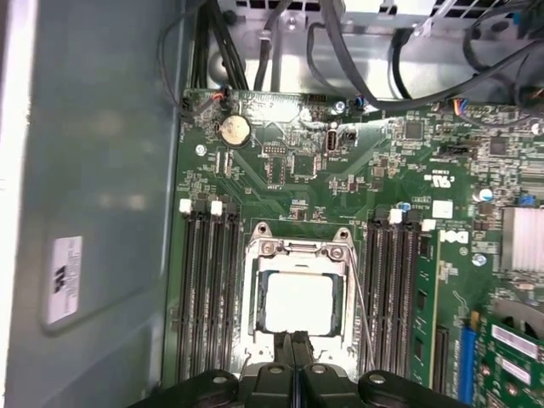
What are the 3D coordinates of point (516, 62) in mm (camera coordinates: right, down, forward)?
(167, -98, 226)

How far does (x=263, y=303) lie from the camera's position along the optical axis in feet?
0.74

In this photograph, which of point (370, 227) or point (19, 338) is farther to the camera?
point (370, 227)

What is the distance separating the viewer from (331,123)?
0.727 ft

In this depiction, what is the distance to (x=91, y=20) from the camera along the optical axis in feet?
0.42

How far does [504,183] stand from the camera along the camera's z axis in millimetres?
228

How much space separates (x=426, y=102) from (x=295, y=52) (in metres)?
0.10

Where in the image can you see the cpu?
(297,303)

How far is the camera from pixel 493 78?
0.24 m

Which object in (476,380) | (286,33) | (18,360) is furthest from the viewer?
(286,33)

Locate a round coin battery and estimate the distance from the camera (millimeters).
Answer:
(232, 129), 230 millimeters

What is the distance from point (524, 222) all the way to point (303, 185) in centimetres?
14.6

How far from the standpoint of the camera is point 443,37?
9.71 inches

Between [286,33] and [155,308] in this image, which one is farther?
[286,33]

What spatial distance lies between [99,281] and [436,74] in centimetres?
25.6

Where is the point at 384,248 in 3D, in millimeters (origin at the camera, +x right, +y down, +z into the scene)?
(77, 28, 226)

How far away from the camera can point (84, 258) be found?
0.14m

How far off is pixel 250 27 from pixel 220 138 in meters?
0.09

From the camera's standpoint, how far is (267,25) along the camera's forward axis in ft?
0.81
